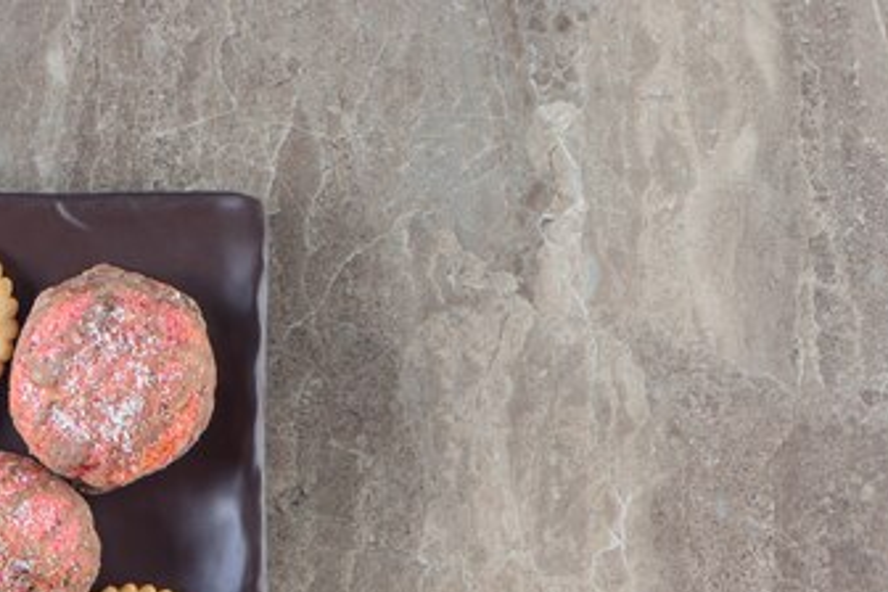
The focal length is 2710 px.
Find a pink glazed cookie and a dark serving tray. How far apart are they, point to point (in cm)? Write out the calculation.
Pink glazed cookie: pixel (112, 376), depth ≈ 82.6 cm
Dark serving tray: pixel (133, 532), depth ≈ 86.8 cm
Gap in the image plane ≈ 4.7 cm
Depth gap = 86.8 - 82.6 = 4.2 cm
Distance = √(gap in the image plane² + depth gap²) = √(4.7² + 4.2²) = 6.3 cm
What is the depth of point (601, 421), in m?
0.926
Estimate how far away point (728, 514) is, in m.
0.929
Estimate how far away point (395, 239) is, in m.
0.922
